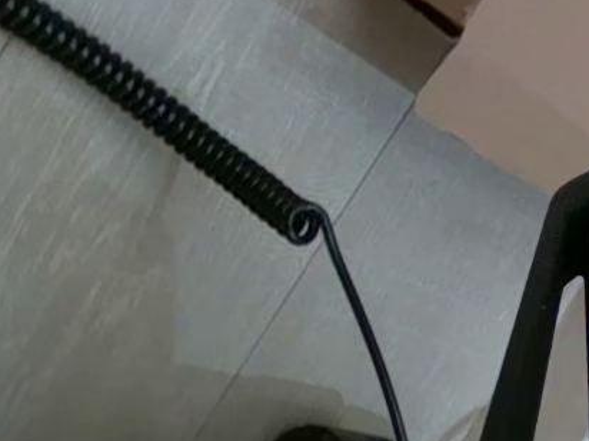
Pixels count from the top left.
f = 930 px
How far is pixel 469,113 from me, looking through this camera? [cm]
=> About 45.3 centimeters from the camera.
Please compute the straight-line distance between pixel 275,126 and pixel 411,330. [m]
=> Around 0.185 meters.
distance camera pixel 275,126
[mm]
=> The camera is 566 millimeters from pixel 275,126.
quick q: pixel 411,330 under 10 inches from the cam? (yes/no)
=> no
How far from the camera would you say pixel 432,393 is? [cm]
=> About 69.2 centimeters.
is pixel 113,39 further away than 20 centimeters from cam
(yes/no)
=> yes
